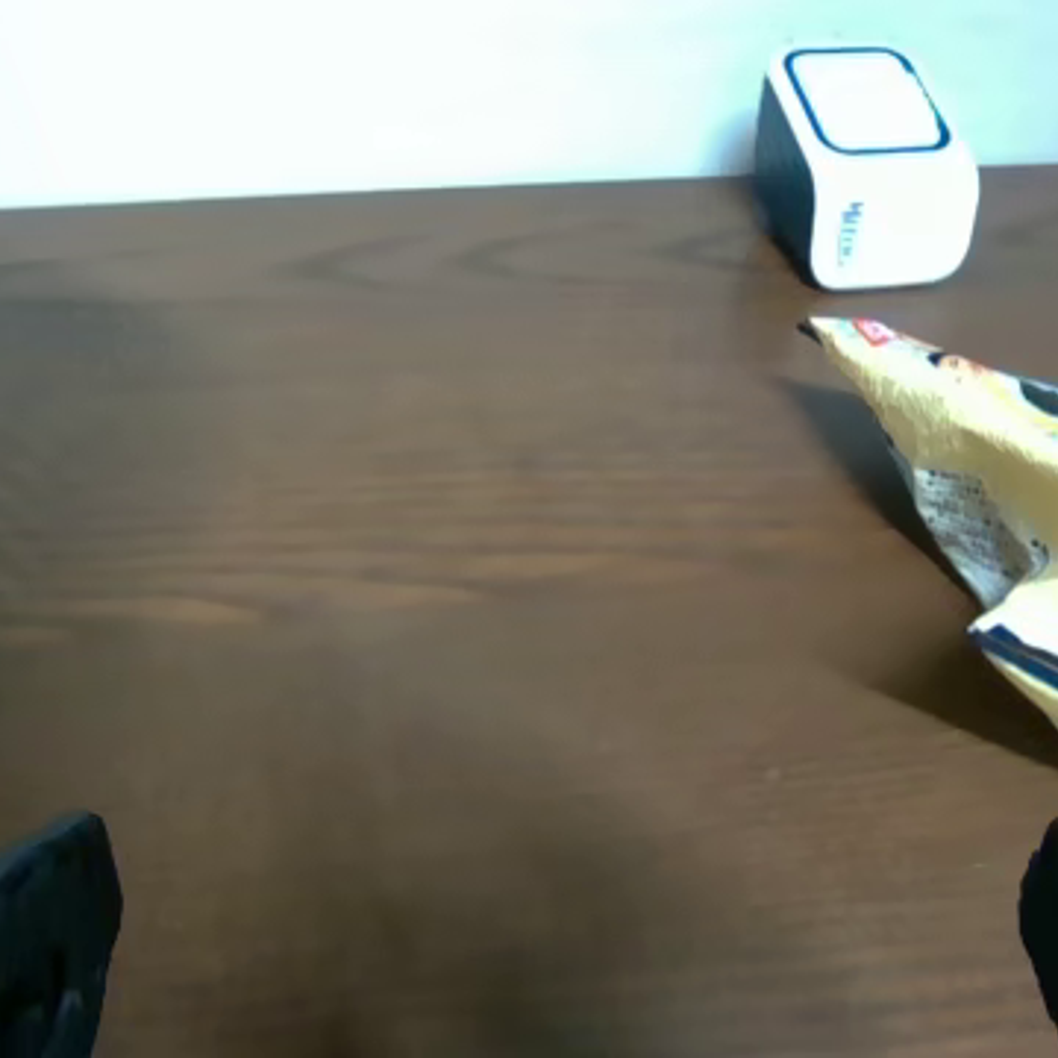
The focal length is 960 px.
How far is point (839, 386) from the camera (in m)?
0.42
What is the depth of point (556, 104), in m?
0.56
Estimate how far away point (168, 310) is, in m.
0.46
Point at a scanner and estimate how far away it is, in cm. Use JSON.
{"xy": [868, 160], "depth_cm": 45.5}
